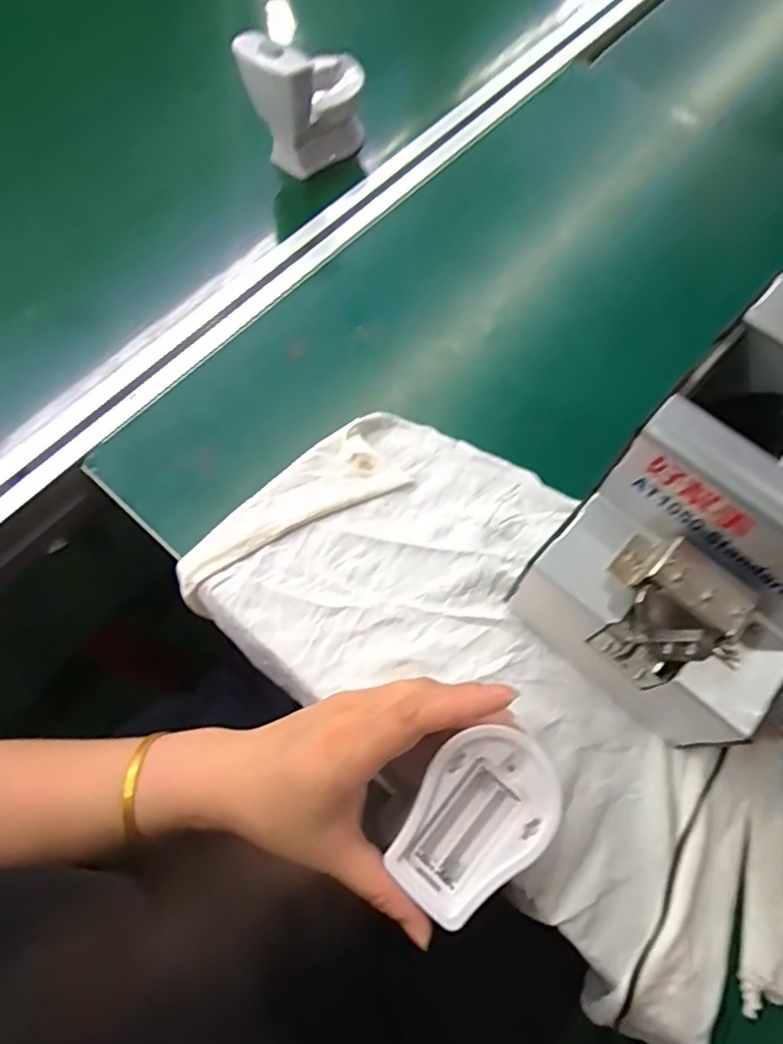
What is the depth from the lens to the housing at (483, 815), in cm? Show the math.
Edges: (399, 887), (541, 747)
Actual size parallel to the image plane ≈ 9.6 cm
Size in pixels = sqrt((541 - 399)^2 + (887 - 747)^2) = 199 px
Focal length ≈ 590 px
Depth = focal length * actual size / size in pixels = 590 * 9.6 / 199 = 28.5 cm
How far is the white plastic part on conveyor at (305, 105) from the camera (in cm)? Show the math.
Edges: (295, 47), (296, 179)
Actual size parallel to the image plane ≈ 11.2 cm
Size in pixels = sqrt((296 - 295)^2 + (179 - 47)^2) = 132 px
Depth = focal length * actual size / size in pixels = 590 * 11.2 / 132 = 50.1 cm
